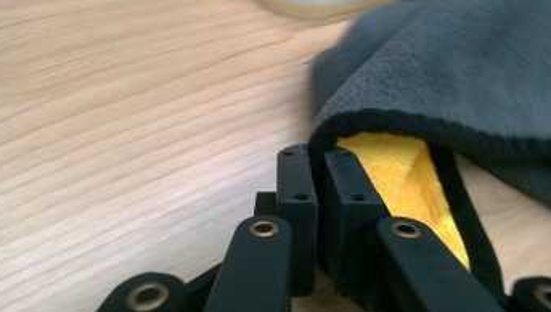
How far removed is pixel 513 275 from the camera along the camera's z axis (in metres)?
0.13

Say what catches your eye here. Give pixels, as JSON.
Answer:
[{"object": "cloth", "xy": [502, 58]}]

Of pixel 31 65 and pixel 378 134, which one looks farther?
pixel 31 65

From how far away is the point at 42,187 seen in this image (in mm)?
125

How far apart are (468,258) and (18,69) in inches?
7.69

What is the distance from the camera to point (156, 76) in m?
0.16

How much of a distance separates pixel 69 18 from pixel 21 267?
124mm

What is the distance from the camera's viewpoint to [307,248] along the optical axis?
0.08 metres

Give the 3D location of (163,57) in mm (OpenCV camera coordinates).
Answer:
(-55, -48, 171)

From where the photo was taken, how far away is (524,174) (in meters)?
0.16

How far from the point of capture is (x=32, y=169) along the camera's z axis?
0.418 feet

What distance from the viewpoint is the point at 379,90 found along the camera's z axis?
11.3 cm

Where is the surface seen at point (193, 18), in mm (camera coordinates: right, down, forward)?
(-45, -76, 192)

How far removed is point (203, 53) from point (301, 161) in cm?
10.9

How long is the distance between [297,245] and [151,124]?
0.10 m

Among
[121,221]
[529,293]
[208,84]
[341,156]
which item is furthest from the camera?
[208,84]

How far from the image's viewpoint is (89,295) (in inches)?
4.30

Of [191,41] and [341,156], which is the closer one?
[341,156]
